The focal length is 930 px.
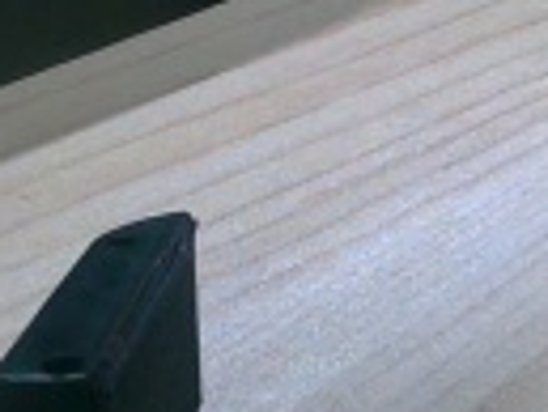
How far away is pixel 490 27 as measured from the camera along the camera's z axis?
0.162 meters

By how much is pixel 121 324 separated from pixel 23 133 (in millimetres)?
80

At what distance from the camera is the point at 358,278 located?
13.4 centimetres

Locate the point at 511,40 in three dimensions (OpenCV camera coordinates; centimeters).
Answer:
(4.2, -2.9, 16.1)

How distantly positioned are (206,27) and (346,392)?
2.80 inches

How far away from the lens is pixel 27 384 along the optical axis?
6.8 centimetres

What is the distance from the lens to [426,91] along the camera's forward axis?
15.4 centimetres

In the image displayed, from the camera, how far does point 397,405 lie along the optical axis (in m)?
0.123

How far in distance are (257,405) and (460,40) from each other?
7.6 cm

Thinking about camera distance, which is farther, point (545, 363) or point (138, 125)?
point (138, 125)

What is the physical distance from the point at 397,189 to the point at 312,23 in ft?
0.123

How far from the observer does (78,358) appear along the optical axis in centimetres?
7.1

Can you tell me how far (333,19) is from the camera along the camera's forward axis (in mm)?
163

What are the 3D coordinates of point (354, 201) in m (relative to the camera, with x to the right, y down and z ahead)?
(0.013, -0.001, 0.142)

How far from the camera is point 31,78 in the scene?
0.510ft

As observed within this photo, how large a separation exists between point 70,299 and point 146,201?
0.204ft

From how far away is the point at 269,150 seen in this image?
0.482ft

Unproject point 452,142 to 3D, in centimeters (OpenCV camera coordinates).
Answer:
(2.9, -1.0, 14.8)
